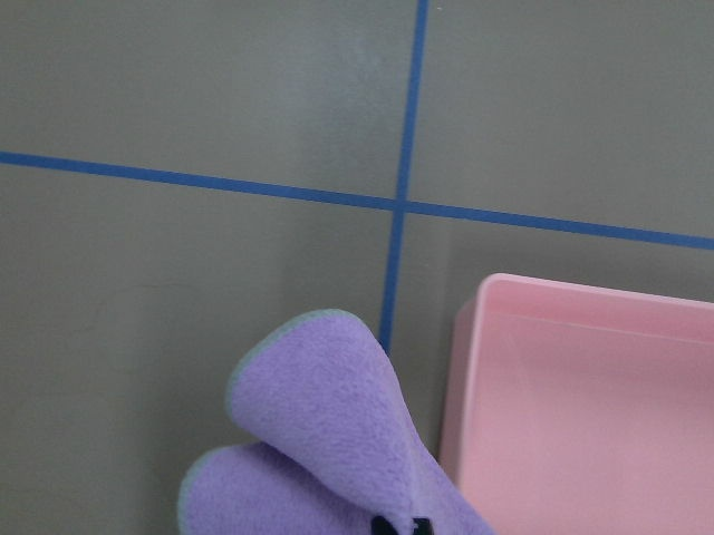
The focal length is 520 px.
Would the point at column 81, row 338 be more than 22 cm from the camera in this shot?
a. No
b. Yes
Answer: b
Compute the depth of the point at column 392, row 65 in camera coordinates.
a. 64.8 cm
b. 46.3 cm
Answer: b
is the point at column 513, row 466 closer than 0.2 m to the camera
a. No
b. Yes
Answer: a
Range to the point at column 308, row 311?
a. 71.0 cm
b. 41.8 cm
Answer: b
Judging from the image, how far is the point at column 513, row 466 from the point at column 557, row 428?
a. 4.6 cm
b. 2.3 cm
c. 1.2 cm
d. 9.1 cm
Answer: a
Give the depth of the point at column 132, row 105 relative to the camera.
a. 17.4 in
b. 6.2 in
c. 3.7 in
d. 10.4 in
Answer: a
